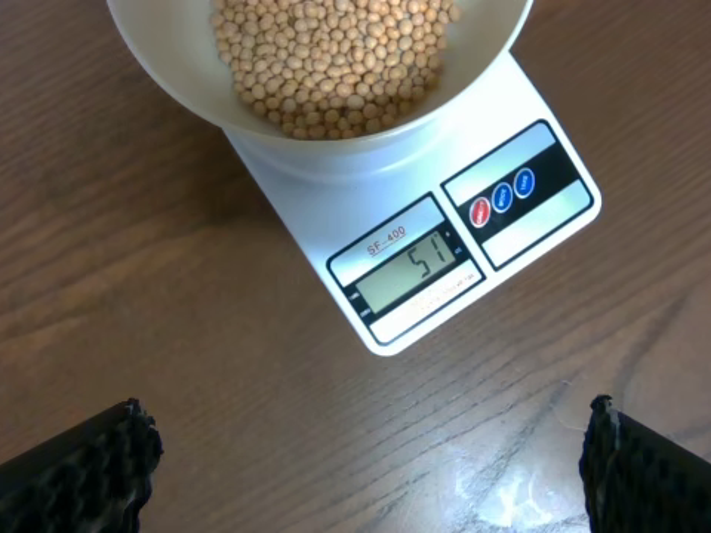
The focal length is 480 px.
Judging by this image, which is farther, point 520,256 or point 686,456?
point 520,256

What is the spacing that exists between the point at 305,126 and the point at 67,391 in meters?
0.197

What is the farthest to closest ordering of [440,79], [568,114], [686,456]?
[568,114] → [440,79] → [686,456]

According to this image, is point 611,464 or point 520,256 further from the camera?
point 520,256

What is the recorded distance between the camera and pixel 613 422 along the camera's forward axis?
0.091 meters

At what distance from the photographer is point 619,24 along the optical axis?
277mm

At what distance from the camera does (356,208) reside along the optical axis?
25.1 centimetres

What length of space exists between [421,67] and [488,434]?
0.196 metres

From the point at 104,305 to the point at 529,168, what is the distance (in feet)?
0.808

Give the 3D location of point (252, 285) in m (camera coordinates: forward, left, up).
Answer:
(0.273, 0.057, -0.010)

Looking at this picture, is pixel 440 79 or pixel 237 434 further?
pixel 237 434

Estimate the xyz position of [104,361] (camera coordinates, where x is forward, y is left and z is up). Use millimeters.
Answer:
(272, 140, -53)

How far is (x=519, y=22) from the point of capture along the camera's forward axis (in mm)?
170

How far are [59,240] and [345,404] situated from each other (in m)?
0.187

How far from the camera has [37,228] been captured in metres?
0.279

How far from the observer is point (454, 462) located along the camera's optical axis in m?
0.262

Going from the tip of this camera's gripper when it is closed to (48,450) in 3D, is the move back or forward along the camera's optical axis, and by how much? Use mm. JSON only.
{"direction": "back", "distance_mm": 21}

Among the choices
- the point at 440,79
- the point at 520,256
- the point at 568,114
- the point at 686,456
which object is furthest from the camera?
the point at 568,114

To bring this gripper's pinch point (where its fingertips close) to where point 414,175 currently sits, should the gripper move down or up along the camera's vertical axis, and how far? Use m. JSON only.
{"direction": "up", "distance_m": 0.081}

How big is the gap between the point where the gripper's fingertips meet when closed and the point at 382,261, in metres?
0.161

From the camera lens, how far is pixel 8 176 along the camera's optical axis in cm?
28.2

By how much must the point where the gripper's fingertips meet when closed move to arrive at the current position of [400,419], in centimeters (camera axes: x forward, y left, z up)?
(16.9, -2.2, -5.1)

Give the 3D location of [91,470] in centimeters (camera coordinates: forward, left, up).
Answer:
(8.2, 4.4, -3.4)

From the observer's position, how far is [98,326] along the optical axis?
274mm

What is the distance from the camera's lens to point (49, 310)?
275 millimetres

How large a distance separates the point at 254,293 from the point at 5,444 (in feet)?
0.526

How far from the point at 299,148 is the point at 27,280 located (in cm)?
20.1
